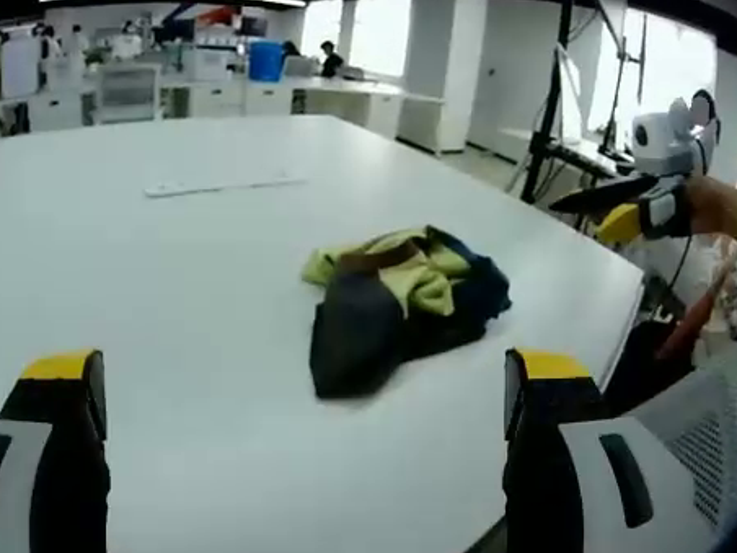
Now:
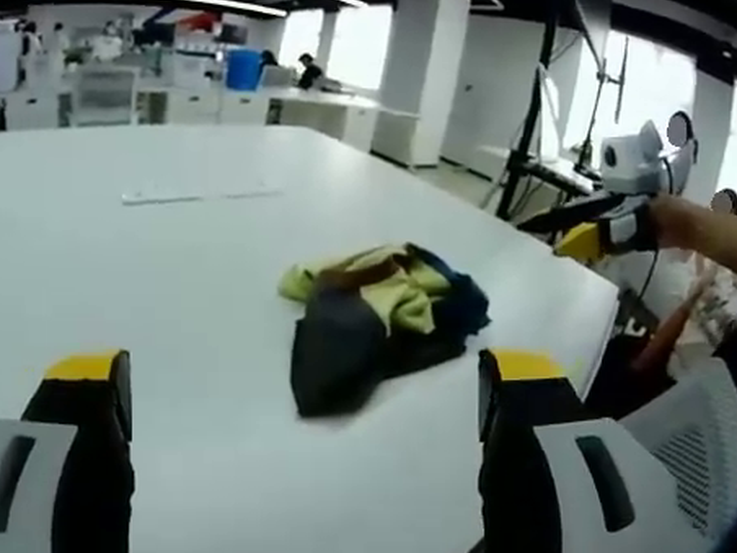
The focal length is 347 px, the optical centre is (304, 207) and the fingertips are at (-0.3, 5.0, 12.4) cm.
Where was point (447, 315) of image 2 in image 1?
[467, 297]
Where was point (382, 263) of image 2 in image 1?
[400, 246]
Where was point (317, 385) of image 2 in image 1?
[335, 368]
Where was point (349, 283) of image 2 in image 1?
[369, 266]
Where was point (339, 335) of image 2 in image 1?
[358, 318]
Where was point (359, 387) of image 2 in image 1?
[377, 370]
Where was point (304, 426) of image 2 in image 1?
[321, 409]
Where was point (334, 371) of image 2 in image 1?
[353, 354]
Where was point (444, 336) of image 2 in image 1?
[464, 319]
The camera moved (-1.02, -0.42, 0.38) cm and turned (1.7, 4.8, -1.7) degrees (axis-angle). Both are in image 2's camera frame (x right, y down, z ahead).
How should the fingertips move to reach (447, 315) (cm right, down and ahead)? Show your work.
Same point in image 1: (467, 297)
Lens distortion: too large to triangulate
Estimated depth ≈ 31.7 cm
Right of the camera ≈ 14.5 cm
Down from the camera ≈ 10.9 cm
From the fingertips = (right, down, depth) - fingertips = (14.5, 10.9, 31.7) - (-0.3, 5.0, 12.4) = (14.8, 5.9, 19.3) cm
Would closing now pinch that exact spot? no
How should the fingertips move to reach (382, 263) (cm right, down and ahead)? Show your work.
Same point in image 1: (400, 246)
Lens distortion: too large to triangulate
Estimated depth ≈ 33.4 cm
Right of the camera ≈ 7.7 cm
Down from the camera ≈ 5.5 cm
From the fingertips = (right, down, depth) - fingertips = (7.7, 5.5, 33.4) - (-0.3, 5.0, 12.4) = (8.0, 0.5, 21.0) cm
Would closing now pinch that exact spot? no
